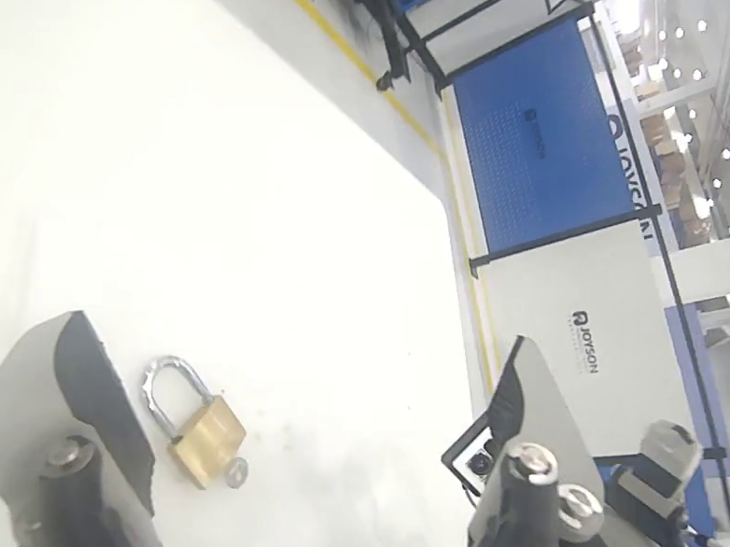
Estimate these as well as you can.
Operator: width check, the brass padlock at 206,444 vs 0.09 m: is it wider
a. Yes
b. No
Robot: b.
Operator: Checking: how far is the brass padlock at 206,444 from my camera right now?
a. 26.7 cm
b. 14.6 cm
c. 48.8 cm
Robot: a.
